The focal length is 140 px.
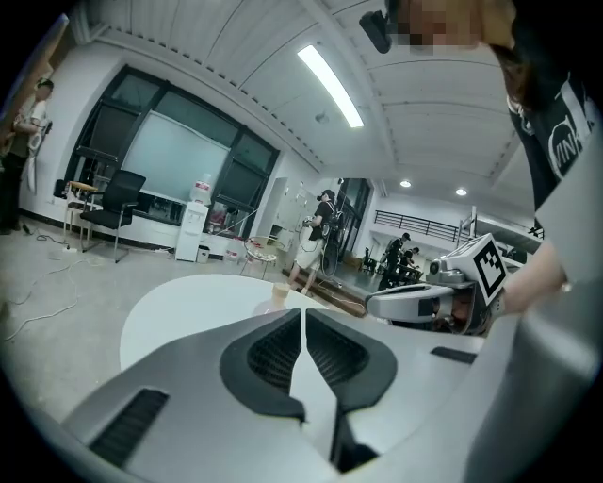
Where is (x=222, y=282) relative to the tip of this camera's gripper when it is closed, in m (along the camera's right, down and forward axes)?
(-0.241, 0.071, 0.268)

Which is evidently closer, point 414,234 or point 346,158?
point 346,158

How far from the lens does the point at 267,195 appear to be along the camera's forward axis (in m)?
2.78

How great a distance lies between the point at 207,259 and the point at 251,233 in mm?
1045

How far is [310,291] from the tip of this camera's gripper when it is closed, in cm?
244.8

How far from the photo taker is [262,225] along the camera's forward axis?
266.8 centimetres

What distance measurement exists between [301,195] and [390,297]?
110.89 inches

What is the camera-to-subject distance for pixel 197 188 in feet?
5.35

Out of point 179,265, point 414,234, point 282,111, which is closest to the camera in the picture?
point 179,265

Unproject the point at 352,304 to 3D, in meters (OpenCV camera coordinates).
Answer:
(0.826, 1.043, 2.130)

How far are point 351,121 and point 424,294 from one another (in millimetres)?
2139

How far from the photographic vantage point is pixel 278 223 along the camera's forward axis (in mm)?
2576

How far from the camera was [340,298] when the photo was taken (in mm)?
2302

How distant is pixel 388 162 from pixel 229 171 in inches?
120.76

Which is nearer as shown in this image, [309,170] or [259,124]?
[259,124]

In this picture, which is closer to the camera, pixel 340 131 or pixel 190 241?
pixel 190 241

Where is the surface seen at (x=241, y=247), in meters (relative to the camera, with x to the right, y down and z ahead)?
(-1.041, 0.127, 2.338)

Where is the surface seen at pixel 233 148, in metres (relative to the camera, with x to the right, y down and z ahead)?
(-1.286, -1.715, 2.235)

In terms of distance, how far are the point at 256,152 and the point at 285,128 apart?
2.541 ft

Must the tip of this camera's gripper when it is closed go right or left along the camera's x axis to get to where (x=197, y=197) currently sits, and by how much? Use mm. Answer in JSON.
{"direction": "left", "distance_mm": 1454}

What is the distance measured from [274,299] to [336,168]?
12.112 ft

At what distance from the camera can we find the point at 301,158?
3073 millimetres

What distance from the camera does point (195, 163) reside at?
189.8 centimetres

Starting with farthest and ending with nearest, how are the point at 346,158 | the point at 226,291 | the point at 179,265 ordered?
the point at 346,158
the point at 179,265
the point at 226,291

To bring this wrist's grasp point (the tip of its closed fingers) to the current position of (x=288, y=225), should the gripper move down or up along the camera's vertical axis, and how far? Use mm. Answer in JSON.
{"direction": "up", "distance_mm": 334}

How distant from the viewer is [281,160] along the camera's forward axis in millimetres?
2772

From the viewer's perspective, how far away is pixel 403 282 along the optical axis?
2.76 metres
